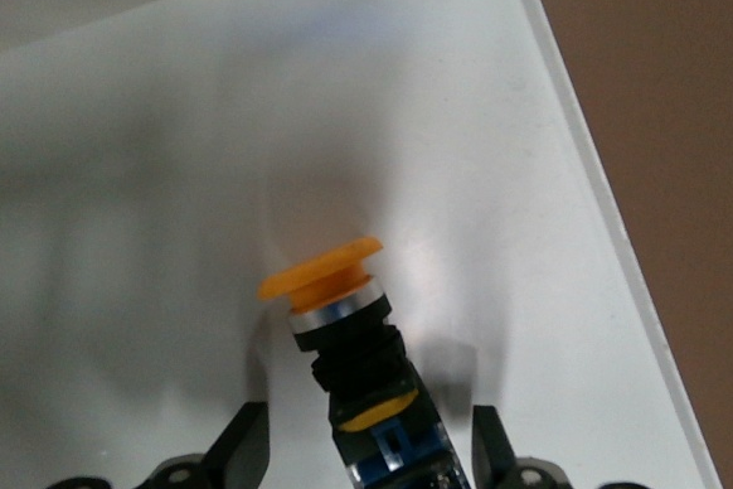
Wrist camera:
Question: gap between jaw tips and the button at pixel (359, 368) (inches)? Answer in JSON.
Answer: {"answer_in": 1.6}

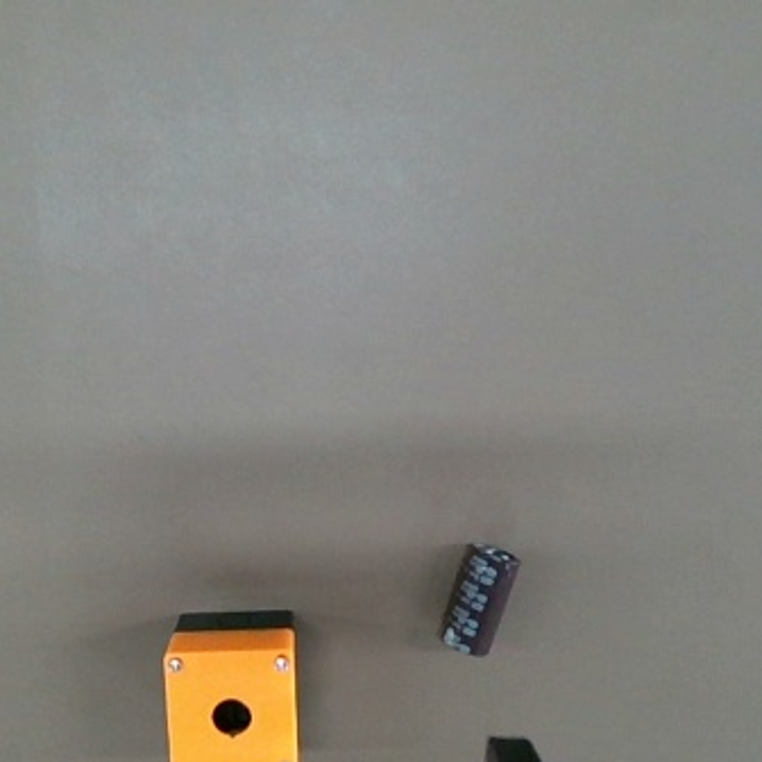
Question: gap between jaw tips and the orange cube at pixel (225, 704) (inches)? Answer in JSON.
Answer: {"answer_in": 13.5}

